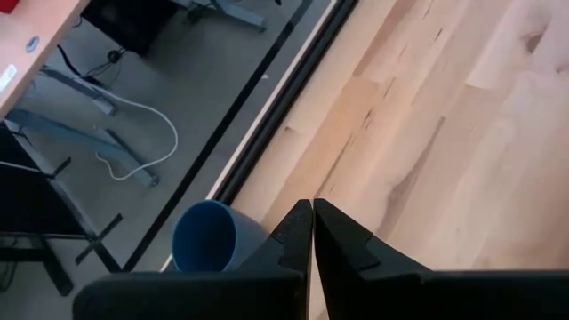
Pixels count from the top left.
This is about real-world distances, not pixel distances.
**What distance is there between the spot at (139, 116) and the spot at (63, 184)? Answer in a sentence.**
It's about 82 cm.

**Camera-to-spot at (479, 90) range? Tell me briefly.**
Looks like 32 cm.

**Give me the range from the camera to the spot at (70, 52). Tell me briefly.**
Around 262 cm.

**How much distance separates the camera from the spot at (160, 134)? Tell me briefly.**
Maybe 190 cm.

**Give me the depth of the spot at (94, 12). Tell me briefly.**
About 188 cm.

**In this picture, how far from the camera is the spot at (63, 184)? Answer in a sentence.**
That's 216 cm.

**What's the depth to the spot at (328, 86)? Tell me briefly.**
40 cm or so.

